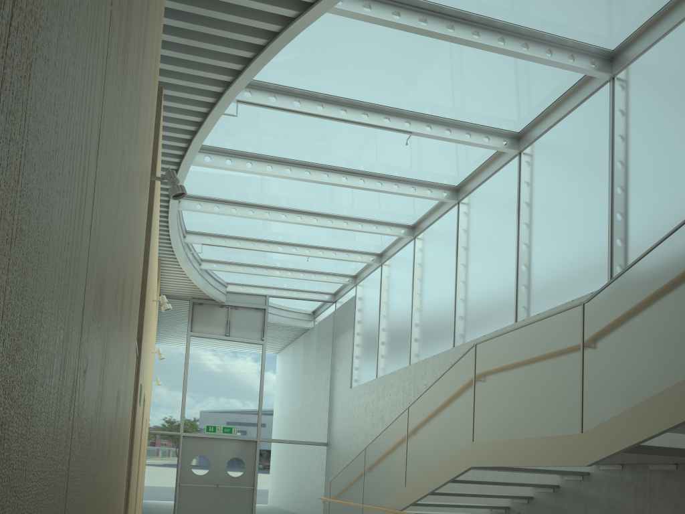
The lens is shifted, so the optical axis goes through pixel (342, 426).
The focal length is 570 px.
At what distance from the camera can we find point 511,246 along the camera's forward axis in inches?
318

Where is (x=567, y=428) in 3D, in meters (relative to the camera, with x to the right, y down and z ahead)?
(1.74, 0.01, 4.39)

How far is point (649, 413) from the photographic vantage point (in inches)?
144

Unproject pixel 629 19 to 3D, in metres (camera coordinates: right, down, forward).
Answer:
(2.94, -4.19, 5.83)

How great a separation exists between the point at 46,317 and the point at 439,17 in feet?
21.6

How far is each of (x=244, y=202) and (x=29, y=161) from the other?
1040cm

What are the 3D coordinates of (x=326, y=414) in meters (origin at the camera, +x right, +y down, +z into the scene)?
(-0.44, -0.35, 15.80)

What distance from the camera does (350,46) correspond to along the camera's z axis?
20.3ft

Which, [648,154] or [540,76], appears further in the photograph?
[540,76]

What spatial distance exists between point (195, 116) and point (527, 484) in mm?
5773

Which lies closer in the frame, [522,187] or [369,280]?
[522,187]

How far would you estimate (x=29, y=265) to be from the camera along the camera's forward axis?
0.56 metres

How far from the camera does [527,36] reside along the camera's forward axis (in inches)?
238

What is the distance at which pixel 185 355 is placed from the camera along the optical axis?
14681mm

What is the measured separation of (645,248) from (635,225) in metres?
0.32

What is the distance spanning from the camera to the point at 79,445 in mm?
1050

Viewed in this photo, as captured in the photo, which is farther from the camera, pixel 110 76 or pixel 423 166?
pixel 423 166

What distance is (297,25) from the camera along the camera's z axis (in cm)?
516

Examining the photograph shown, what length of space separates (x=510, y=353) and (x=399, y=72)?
12.6 feet

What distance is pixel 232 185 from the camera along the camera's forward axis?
9468mm

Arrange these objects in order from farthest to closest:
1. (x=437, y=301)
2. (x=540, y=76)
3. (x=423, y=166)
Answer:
(x=437, y=301)
(x=423, y=166)
(x=540, y=76)

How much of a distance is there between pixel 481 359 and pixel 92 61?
5.11 meters

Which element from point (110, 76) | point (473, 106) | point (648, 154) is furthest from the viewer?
point (473, 106)
